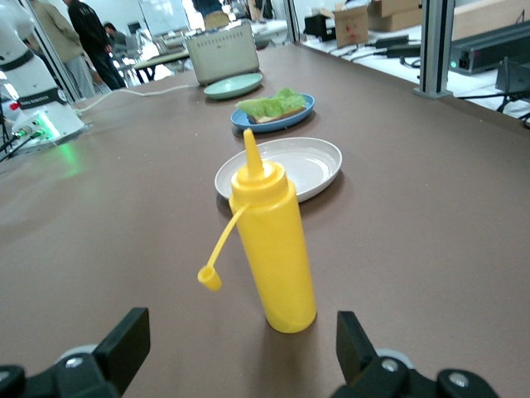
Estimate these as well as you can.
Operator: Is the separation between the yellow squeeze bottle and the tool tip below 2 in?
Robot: No.
